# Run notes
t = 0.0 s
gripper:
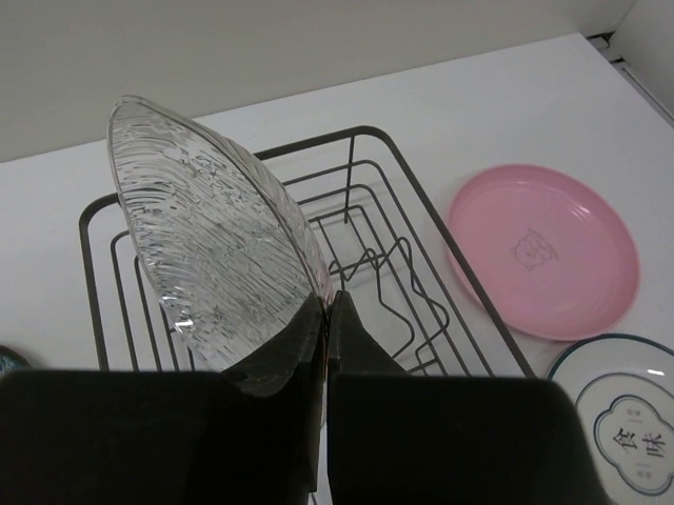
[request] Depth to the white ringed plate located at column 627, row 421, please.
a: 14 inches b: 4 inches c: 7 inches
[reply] a: 14 inches
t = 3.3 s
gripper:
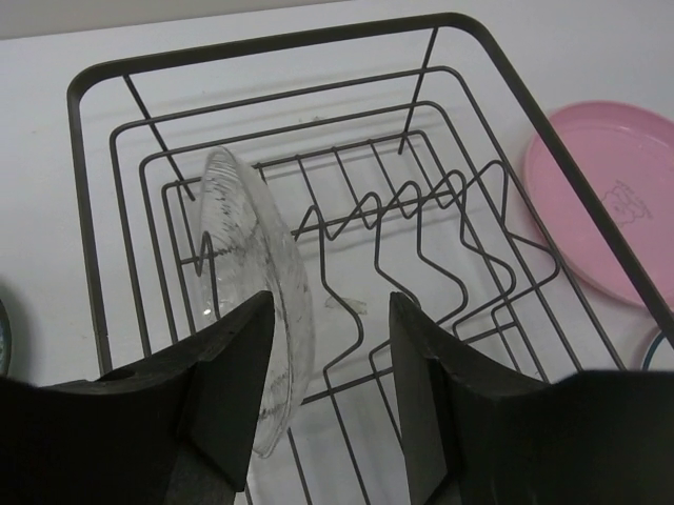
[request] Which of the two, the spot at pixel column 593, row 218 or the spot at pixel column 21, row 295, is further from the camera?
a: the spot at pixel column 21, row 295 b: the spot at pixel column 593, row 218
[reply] a: the spot at pixel column 21, row 295
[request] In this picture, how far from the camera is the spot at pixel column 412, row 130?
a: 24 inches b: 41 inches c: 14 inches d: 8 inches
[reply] c: 14 inches
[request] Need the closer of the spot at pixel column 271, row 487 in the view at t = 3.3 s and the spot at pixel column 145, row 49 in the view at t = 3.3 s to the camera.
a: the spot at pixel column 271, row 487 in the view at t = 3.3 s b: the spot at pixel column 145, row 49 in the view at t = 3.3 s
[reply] a: the spot at pixel column 271, row 487 in the view at t = 3.3 s
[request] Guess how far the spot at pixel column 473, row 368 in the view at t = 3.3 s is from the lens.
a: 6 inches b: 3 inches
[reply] b: 3 inches
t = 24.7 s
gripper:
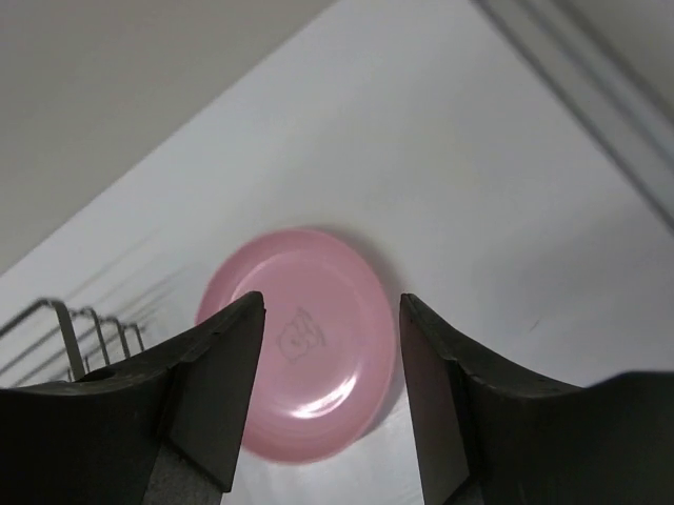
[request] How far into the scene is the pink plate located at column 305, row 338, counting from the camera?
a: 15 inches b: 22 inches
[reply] a: 15 inches
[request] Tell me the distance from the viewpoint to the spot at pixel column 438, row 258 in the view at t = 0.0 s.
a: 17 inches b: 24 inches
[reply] a: 17 inches
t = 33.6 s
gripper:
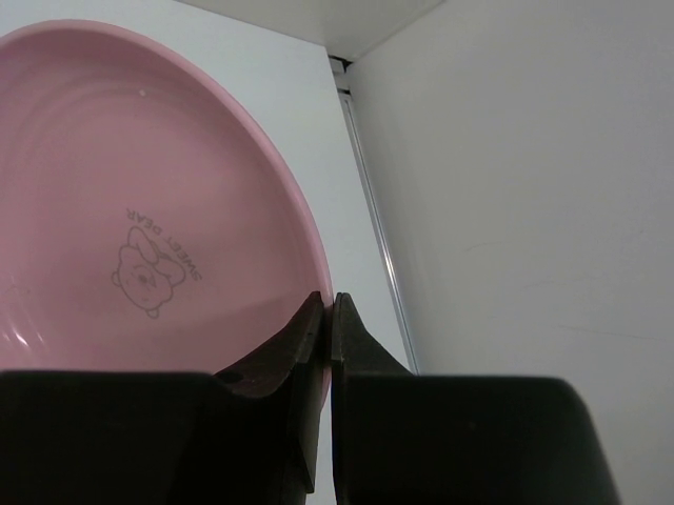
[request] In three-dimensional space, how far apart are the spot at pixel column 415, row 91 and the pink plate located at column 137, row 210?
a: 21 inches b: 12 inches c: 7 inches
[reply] a: 21 inches
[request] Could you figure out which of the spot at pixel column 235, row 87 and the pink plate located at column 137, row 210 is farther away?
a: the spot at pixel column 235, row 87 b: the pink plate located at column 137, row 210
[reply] a: the spot at pixel column 235, row 87
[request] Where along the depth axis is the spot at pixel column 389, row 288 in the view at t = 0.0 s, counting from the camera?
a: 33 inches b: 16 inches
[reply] b: 16 inches
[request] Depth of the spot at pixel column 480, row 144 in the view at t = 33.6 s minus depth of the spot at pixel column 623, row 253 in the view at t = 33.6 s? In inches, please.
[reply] 4 inches.
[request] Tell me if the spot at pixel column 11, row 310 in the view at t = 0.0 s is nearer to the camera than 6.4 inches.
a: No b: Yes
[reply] a: No
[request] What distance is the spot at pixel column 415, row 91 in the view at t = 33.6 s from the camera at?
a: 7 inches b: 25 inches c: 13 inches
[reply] b: 25 inches
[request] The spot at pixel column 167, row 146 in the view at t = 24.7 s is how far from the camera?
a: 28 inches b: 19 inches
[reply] b: 19 inches
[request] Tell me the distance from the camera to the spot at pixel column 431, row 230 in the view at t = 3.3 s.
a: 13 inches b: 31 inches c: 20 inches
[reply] a: 13 inches
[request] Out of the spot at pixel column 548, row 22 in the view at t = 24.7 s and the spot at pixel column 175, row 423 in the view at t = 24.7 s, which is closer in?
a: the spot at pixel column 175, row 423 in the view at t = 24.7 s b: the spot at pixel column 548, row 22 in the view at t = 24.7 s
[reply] a: the spot at pixel column 175, row 423 in the view at t = 24.7 s
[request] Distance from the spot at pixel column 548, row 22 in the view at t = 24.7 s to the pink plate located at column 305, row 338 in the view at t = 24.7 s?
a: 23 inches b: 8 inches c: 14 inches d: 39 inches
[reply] c: 14 inches
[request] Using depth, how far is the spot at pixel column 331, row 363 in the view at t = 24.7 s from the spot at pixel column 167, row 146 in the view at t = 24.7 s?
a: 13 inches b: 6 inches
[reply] a: 13 inches
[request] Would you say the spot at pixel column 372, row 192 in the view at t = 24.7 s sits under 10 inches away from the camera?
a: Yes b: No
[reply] b: No
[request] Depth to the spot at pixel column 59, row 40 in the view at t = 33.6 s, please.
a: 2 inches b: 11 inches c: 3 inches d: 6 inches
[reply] d: 6 inches
